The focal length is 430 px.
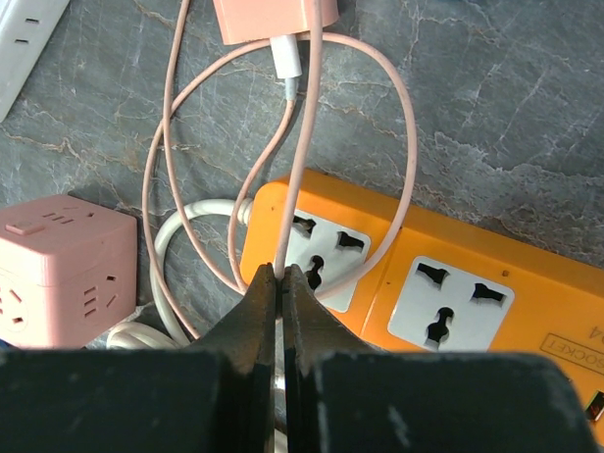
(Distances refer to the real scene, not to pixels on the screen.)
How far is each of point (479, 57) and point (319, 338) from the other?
0.122m

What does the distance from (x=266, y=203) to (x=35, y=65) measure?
164mm

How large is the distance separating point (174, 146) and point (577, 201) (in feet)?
0.565

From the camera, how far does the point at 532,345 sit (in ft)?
0.467

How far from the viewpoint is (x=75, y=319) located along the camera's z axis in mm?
199

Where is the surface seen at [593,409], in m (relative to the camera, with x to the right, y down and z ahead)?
(0.096, 0.060, 0.143)

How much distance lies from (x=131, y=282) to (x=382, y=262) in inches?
5.89

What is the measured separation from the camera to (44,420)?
3.0 centimetres

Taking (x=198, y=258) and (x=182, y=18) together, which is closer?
(x=182, y=18)

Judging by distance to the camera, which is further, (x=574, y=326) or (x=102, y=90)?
(x=102, y=90)

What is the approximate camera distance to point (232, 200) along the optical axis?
7.98 inches

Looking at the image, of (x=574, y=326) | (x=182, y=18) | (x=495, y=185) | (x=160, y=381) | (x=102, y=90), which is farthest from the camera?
(x=102, y=90)

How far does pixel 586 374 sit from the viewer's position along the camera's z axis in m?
0.139

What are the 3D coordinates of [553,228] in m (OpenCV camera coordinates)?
(0.092, 0.001, 0.159)

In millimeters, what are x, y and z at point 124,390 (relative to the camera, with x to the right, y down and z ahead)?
(-14, 13, 32)

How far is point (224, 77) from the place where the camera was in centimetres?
18.7

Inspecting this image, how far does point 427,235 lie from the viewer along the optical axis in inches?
5.73

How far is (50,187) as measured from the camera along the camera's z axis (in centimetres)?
24.5

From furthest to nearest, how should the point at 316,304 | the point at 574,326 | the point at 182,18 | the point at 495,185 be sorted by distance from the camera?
the point at 182,18
the point at 495,185
the point at 574,326
the point at 316,304

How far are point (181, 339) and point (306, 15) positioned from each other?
0.178 metres

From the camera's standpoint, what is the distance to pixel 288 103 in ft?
0.569

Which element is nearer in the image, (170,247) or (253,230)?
(253,230)

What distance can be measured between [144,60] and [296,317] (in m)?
0.161
